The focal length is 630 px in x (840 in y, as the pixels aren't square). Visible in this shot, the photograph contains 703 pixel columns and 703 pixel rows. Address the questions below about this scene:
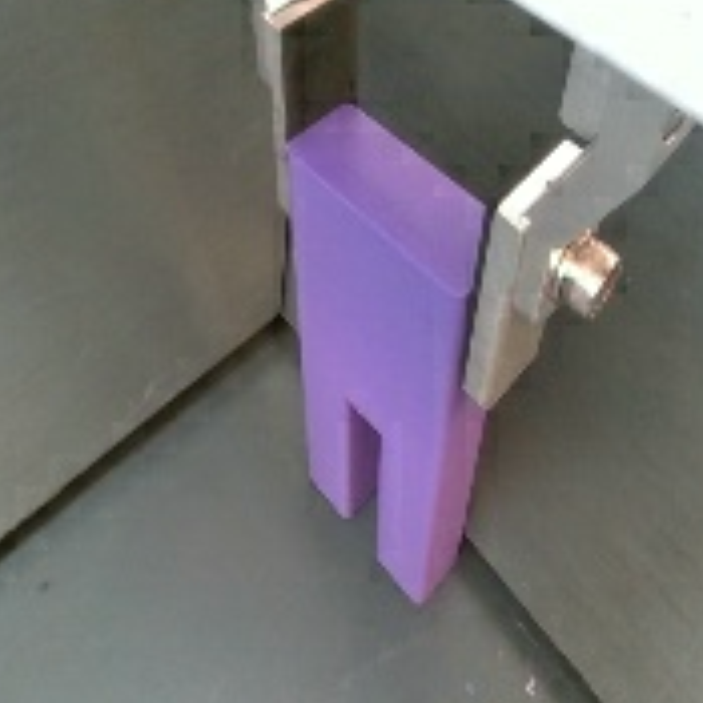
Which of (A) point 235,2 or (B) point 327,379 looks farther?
(A) point 235,2

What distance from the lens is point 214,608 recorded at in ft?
0.64

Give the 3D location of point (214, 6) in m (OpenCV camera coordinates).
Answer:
(-0.050, -0.095, 0.235)

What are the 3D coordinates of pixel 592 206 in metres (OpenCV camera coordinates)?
(0.039, -0.017, 0.102)

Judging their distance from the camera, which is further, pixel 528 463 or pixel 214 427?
pixel 214 427

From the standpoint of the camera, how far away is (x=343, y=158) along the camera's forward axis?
149 mm

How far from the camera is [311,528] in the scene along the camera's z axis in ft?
0.68

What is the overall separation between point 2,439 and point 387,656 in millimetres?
132

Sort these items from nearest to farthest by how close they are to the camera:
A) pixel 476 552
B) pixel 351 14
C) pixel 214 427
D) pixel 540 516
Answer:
pixel 351 14 → pixel 540 516 → pixel 476 552 → pixel 214 427

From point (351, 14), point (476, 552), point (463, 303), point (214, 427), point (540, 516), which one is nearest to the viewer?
point (463, 303)

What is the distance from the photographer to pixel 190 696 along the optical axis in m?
0.18

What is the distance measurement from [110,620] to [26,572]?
33 mm

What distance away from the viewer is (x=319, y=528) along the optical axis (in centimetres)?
20.8

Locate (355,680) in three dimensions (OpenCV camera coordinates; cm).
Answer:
(0.1, 7.3, 18.2)

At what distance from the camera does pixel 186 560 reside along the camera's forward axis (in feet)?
0.67

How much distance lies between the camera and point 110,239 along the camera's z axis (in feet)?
0.71

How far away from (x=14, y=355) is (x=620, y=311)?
7.30 inches

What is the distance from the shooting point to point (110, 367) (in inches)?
8.51

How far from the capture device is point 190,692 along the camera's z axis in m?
0.18

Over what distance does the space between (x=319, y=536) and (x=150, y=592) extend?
5.5 centimetres

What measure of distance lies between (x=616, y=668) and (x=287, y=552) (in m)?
0.10

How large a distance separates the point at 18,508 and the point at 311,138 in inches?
5.28

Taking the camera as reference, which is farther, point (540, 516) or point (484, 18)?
point (484, 18)
